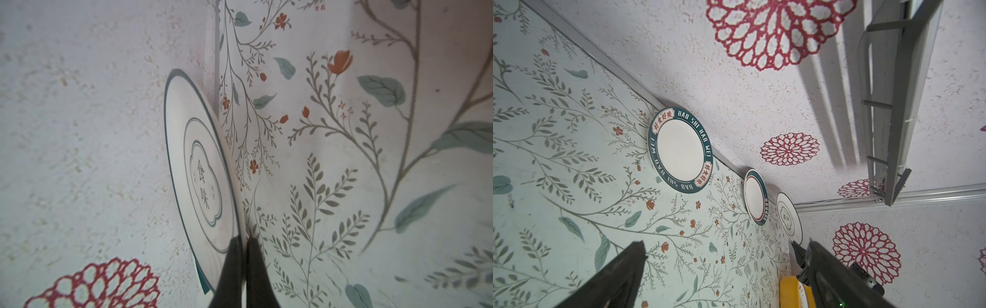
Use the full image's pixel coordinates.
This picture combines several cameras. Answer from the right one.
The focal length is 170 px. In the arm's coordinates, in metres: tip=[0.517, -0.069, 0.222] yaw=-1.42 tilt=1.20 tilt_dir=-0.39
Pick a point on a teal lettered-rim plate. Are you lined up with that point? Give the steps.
Teal lettered-rim plate: at (681, 149)
Spot straight below the gripper: (579, 248)
Error right in the image ≈ 0.134 m
Error up in the image ≈ 0.185 m
Image right, in the arm's axes = (cos(yaw), sin(yaw)) = (cos(-1.42), sin(-1.42)) = (0.150, -0.989)
Image up, in the arm's axes = (-sin(yaw), cos(yaw)) = (0.989, 0.150)
Move = error right × image right + error up × image up = 0.134 × (0.150, -0.989) + 0.185 × (0.989, 0.150) = (0.203, -0.105) m
Target = tip + move = (0.517, -0.069) + (0.203, -0.105) = (0.720, -0.174) m
Distance to move = √(0.203² + (-0.105)²) = 0.229 m
Lined up (within 0.02 m)? 0.229 ≥ 0.02, so no
